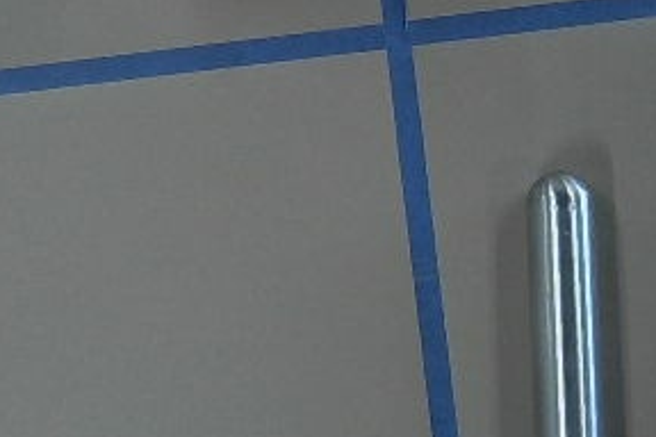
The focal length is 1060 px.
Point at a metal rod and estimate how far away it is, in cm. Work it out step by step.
Pixel: (563, 221)
Opposite edges: (540, 422), (599, 420)
Size in the image = √((599 − 540)² + (422 − 420)²) = 59 px
Physical size ≈ 2.1 cm
Depth = focal length × physical size / size in the image = 1060 × 2.1 / 59 = 37.7 cm
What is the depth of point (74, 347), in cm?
40.6
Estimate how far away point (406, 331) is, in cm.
40.1
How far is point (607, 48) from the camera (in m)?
0.40
